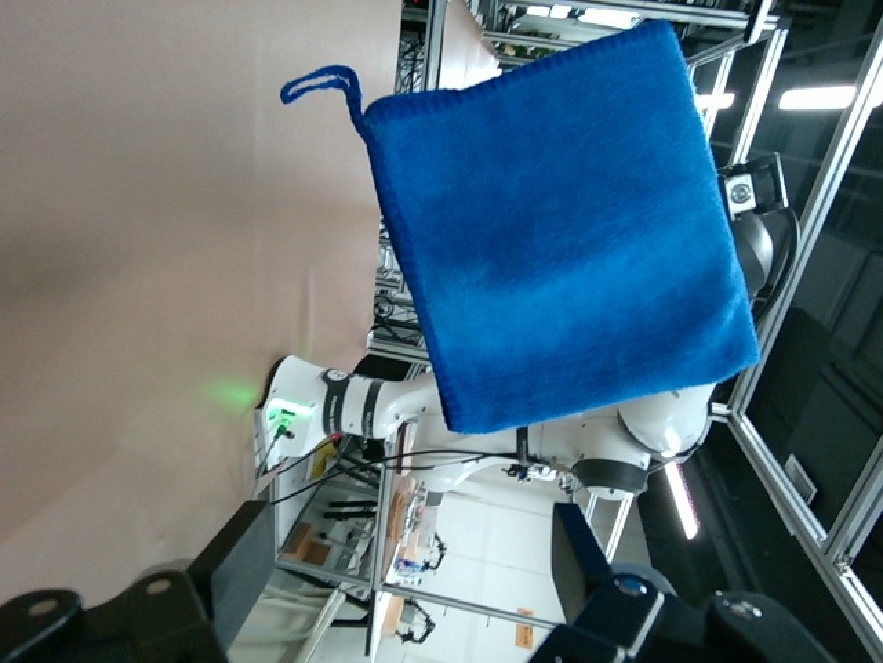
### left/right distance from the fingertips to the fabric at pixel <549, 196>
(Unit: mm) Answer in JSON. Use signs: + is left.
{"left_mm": -57}

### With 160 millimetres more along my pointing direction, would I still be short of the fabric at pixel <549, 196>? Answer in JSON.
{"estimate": false}

